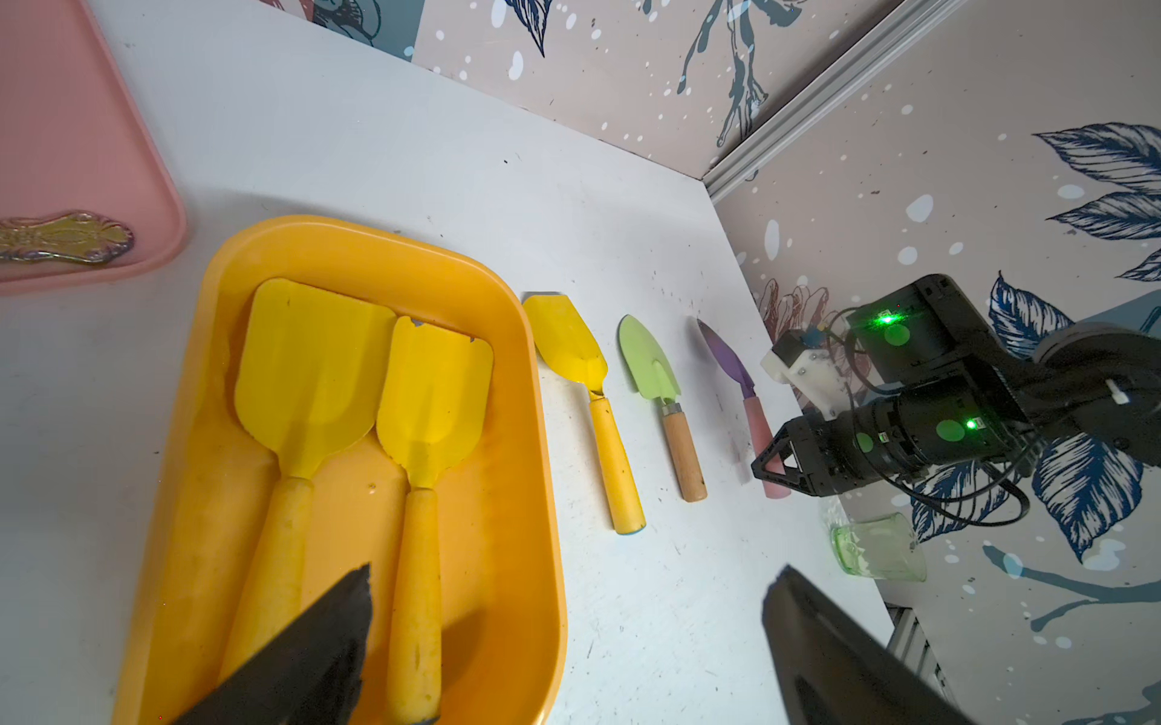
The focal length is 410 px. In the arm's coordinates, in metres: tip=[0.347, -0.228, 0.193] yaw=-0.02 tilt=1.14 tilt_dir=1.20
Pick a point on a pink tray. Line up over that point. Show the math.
Pink tray: pixel (103, 174)
Spot straight below the gripper: (370, 605)
Offset right in the image ≈ -0.181 m
Offset up in the image ≈ 0.179 m
Image right, in the arm's axes = (cos(yaw), sin(yaw)) = (cos(-0.02), sin(-0.02)) = (1.000, -0.020)
Image up, in the arm's axes = (-sin(yaw), cos(yaw)) = (0.020, 1.000)
Move = offset right · image right + offset up · image up = -0.181 · (1.000, -0.020) + 0.179 · (0.020, 1.000) = (-0.177, 0.183) m
New position = tip + move = (0.347, -0.228) + (-0.177, 0.183) = (0.170, -0.045) m
Length of the move = √((-0.177)² + 0.183²) = 0.255 m
Lined up before moving (within 0.02 m)? 0.255 ≥ 0.02, so no
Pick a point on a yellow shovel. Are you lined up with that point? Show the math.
Yellow shovel: pixel (429, 426)
Spot straight below the gripper: (370, 605)
Offset right in the image ≈ 0.008 m
Offset up in the image ≈ 0.091 m
Image right, in the arm's axes = (cos(yaw), sin(yaw)) = (cos(-0.02), sin(-0.02)) = (1.000, -0.020)
Image up, in the arm's axes = (-sin(yaw), cos(yaw)) = (0.020, 1.000)
Move = offset right · image right + offset up · image up = 0.008 · (1.000, -0.020) + 0.091 · (0.020, 1.000) = (0.010, 0.091) m
New position = tip + move = (0.347, -0.228) + (0.010, 0.091) = (0.357, -0.137) m
Length of the move = √(0.010² + 0.091²) = 0.092 m
Lined up (within 0.02 m)? 0.092 ≥ 0.02, so no
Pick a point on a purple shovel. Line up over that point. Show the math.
Purple shovel: pixel (727, 358)
Spot straight below the gripper: (370, 605)
Offset right in the image ≈ 0.344 m
Offset up in the image ≈ 0.250 m
Image right, in the arm's axes = (cos(yaw), sin(yaw)) = (cos(-0.02), sin(-0.02)) = (1.000, -0.020)
Image up, in the arm's axes = (-sin(yaw), cos(yaw)) = (0.020, 1.000)
Move = offset right · image right + offset up · image up = 0.344 · (1.000, -0.020) + 0.250 · (0.020, 1.000) = (0.349, 0.243) m
New position = tip + move = (0.347, -0.228) + (0.349, 0.243) = (0.696, 0.015) m
Length of the move = √(0.349² + 0.243²) = 0.425 m
Lined up before moving (within 0.02 m)? 0.425 ≥ 0.02, so no
